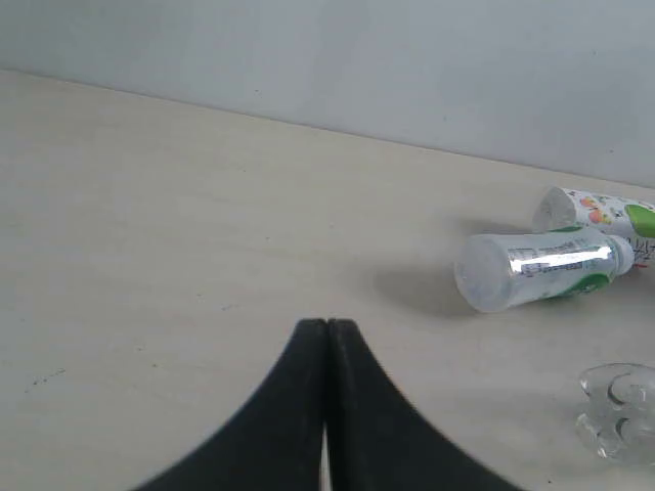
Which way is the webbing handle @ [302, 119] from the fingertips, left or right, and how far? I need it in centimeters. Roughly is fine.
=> no webbing handle visible
